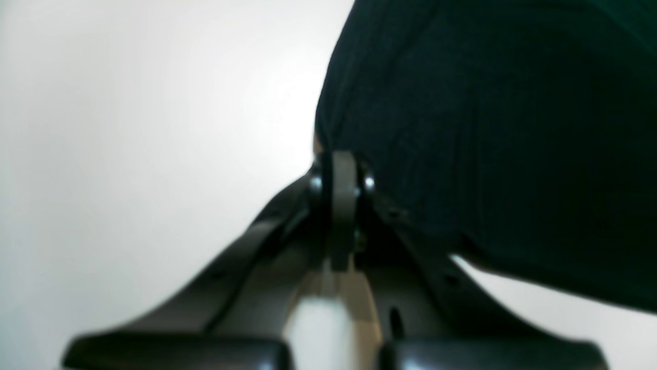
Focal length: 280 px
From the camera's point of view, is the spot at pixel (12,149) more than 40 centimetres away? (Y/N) N
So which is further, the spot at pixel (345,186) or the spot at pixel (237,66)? That's the spot at pixel (237,66).
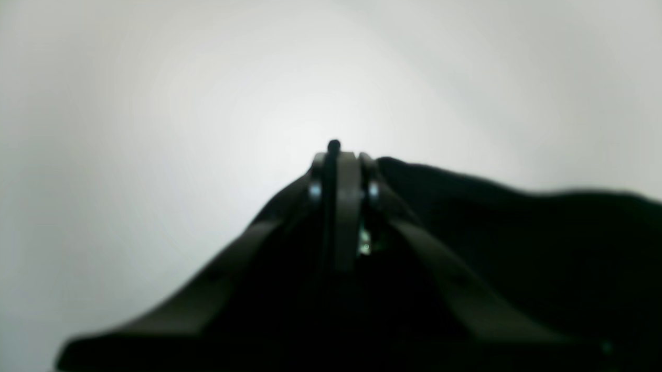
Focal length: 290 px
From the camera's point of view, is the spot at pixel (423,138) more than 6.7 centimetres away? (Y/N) Y
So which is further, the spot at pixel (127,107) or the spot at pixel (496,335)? That's the spot at pixel (127,107).
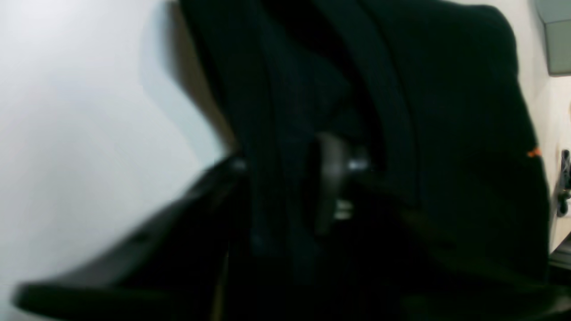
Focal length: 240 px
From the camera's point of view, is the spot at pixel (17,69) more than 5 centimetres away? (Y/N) Y
